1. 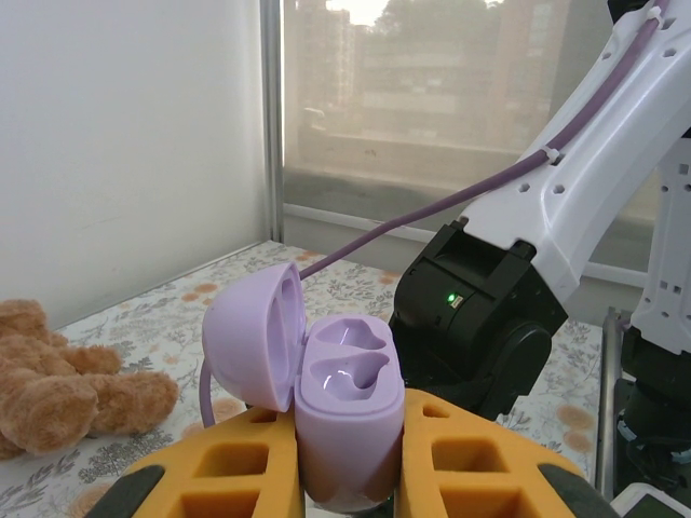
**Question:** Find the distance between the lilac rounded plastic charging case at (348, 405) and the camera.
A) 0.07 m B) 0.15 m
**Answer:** A

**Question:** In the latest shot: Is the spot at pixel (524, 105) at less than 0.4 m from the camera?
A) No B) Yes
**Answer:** A

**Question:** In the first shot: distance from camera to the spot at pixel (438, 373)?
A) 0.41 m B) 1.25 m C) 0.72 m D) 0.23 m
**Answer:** D

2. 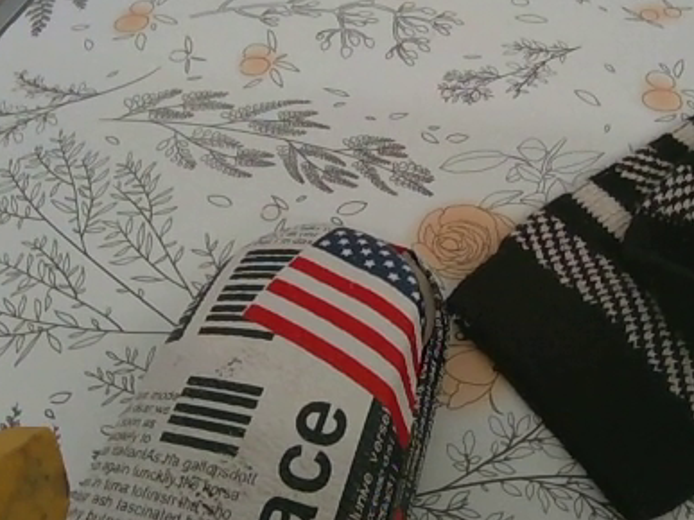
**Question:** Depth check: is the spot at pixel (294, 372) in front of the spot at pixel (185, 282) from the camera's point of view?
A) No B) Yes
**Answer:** B

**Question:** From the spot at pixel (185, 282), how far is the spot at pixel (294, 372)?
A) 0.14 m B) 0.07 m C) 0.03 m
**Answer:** B

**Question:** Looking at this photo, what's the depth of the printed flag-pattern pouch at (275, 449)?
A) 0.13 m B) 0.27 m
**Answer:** A

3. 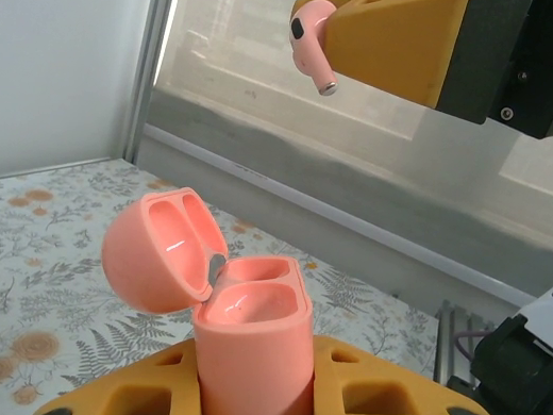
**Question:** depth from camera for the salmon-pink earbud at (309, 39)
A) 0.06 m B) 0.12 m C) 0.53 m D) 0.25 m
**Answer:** B

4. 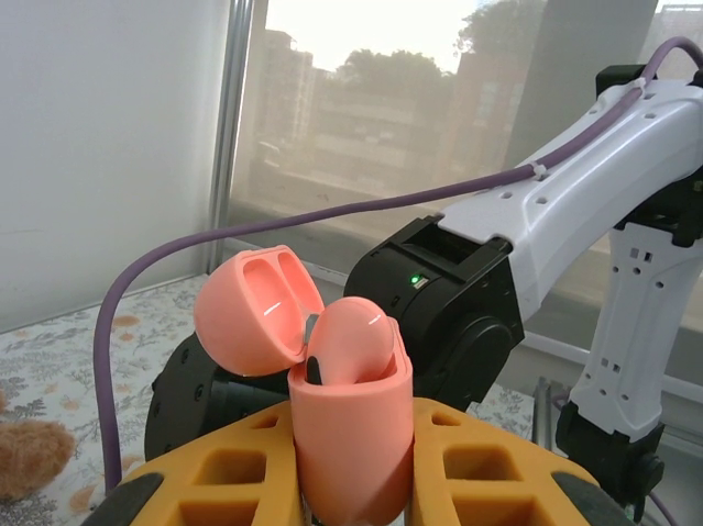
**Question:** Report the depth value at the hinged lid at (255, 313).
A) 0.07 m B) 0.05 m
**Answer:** A

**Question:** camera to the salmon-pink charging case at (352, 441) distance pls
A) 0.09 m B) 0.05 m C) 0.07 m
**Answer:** C

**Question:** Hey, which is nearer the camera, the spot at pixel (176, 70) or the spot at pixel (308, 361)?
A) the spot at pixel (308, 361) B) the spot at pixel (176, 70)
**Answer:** A

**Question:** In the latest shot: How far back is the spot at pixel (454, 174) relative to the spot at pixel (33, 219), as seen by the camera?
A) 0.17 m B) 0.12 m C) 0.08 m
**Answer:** A

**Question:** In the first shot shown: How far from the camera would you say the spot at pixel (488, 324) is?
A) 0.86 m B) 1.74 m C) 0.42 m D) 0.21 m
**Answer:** D

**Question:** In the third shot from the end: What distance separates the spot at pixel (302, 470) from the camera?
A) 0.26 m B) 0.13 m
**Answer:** B

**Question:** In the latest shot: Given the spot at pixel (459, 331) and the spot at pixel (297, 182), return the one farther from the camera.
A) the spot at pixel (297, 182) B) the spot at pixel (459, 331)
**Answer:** A

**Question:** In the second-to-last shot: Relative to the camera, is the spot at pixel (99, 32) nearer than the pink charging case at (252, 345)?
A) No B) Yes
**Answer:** A

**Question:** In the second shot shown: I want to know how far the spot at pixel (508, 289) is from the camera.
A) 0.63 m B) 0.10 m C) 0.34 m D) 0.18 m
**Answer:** D

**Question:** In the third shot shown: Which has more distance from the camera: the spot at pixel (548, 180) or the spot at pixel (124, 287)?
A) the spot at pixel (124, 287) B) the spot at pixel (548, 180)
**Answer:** B

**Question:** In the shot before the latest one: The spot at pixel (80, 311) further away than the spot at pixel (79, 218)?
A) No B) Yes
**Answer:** A

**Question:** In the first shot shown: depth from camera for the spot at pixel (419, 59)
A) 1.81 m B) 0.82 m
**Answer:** B

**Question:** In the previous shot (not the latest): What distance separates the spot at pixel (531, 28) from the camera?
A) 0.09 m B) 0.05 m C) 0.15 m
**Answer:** C

